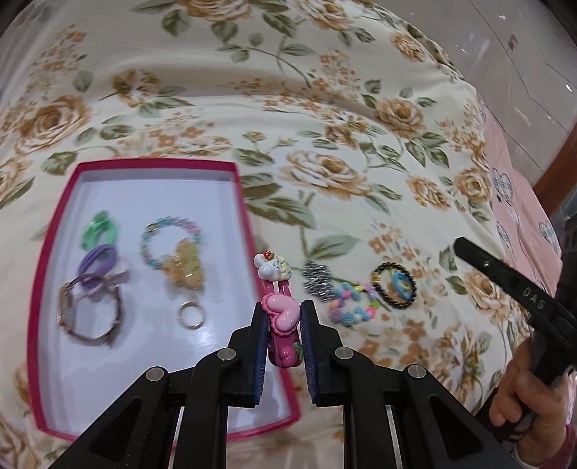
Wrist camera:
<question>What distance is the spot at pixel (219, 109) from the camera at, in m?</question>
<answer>0.399 meters</answer>
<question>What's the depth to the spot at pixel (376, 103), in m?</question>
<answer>0.552 meters</answer>
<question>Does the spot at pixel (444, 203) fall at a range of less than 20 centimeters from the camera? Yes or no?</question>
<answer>no</answer>
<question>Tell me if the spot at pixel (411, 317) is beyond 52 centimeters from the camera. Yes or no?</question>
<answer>no</answer>
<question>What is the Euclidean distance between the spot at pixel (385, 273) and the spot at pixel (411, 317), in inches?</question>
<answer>2.6 inches</answer>
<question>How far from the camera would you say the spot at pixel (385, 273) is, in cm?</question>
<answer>28.7 centimeters</answer>
